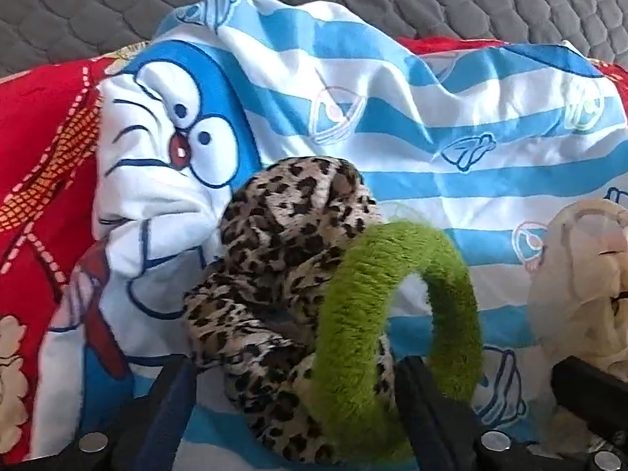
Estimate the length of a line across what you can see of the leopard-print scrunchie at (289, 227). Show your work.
Actual size ~ 9.8 cm
Opposite edges: (252, 431), (301, 158)
Size in pixels = sqrt((301 - 252)**2 + (431 - 158)**2) = 277 px
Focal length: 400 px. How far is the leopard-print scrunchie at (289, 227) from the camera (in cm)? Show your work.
Distance = focal length * actual size / size in pixels = 400 * 9.8 / 277 = 14.2 cm
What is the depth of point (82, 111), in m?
0.243
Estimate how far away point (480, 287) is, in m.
0.171
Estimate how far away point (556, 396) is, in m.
0.110
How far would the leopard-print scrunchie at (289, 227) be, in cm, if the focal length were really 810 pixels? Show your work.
Distance = focal length * actual size / size in pixels = 810 * 9.8 / 277 = 28.7 cm
